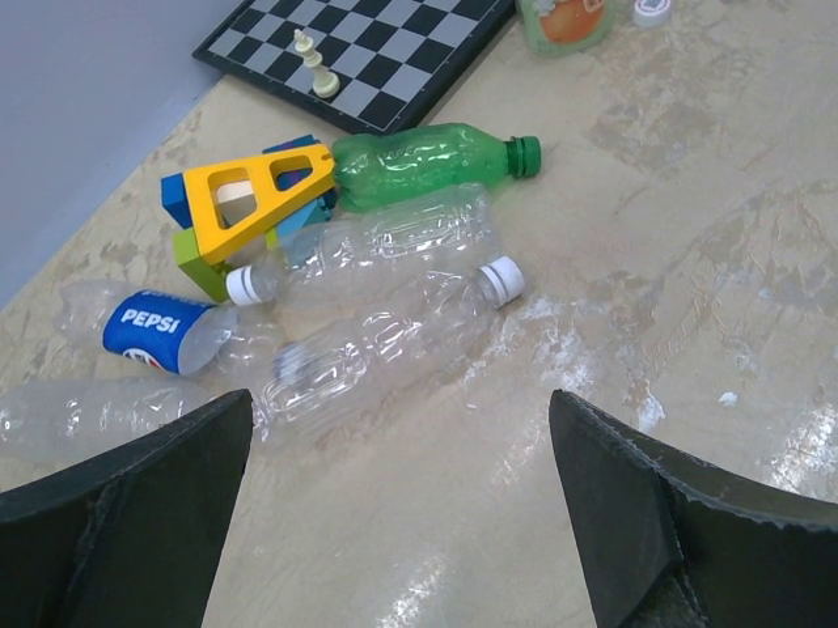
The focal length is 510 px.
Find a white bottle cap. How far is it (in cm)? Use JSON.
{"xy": [504, 274], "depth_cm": 35.2}
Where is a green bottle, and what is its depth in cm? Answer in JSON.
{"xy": [390, 169], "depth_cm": 38.4}
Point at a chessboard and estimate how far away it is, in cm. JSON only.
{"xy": [397, 52], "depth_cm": 48.1}
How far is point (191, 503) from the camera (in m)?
0.109
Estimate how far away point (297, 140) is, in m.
0.452
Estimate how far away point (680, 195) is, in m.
0.373
